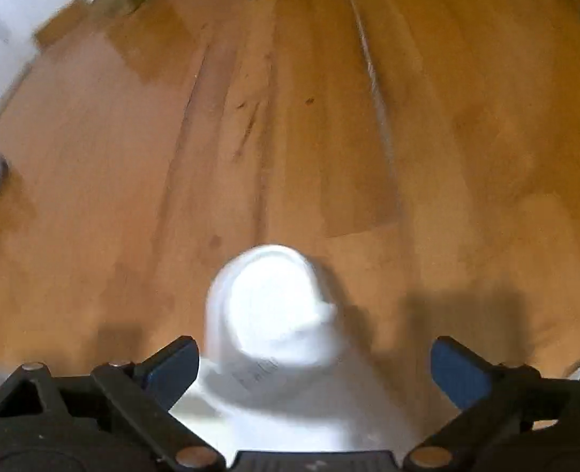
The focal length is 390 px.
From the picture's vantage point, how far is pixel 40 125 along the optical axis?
3.362 ft

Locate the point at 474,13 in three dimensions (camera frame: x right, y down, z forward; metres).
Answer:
(0.261, -0.326, 0.474)

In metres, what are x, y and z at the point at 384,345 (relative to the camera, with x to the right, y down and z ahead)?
(0.074, 0.087, 0.305)

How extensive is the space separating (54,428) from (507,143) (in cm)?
40.5

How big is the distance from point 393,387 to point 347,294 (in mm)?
91

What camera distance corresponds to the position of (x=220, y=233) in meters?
0.444

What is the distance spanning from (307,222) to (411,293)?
0.130 metres

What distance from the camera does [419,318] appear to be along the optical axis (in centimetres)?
30.4

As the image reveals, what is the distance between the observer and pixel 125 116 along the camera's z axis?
73.0 cm

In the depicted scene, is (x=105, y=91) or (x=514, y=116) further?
(x=105, y=91)

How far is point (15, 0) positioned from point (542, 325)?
209.4 cm

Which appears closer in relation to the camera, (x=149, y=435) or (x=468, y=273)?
(x=149, y=435)

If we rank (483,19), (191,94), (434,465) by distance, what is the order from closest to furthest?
(434,465), (483,19), (191,94)

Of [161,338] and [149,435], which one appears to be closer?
[149,435]

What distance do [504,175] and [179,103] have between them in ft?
1.753

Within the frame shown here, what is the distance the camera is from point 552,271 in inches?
10.74

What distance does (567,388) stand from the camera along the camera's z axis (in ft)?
0.231

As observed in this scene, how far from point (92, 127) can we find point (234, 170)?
500mm

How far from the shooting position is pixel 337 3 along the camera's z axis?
0.630m

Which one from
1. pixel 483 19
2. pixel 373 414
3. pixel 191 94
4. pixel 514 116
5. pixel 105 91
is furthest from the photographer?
pixel 105 91

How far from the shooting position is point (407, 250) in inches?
13.34

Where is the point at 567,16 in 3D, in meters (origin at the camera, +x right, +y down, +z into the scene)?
(0.382, -0.314, 0.400)

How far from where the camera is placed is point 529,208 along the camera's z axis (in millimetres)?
306
